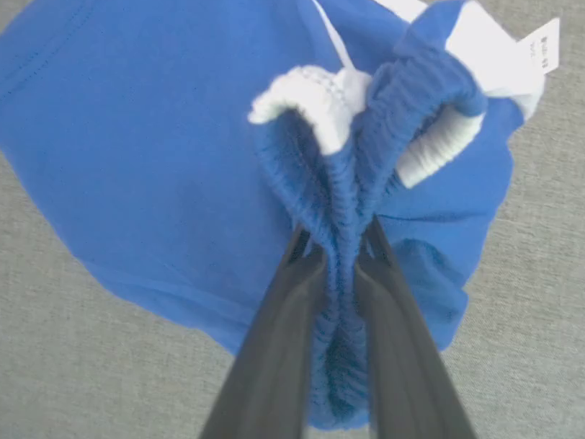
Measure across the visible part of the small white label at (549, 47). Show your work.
True span ≈ 1.7 cm
Edges: (537, 29), (558, 59)
Span in pixels = √((558 − 537)² + (59 − 29)²) = 37 px
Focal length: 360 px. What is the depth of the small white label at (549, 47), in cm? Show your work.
Distance = focal length × true span ÷ span in pixels = 360 × 1.7 ÷ 37 = 16.5 cm
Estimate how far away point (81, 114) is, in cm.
15.8
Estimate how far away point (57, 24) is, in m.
0.163
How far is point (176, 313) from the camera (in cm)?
15.8
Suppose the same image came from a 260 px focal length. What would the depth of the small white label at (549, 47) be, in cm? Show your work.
Distance = focal length × true span ÷ span in pixels = 260 × 1.7 ÷ 37 = 11.9 cm
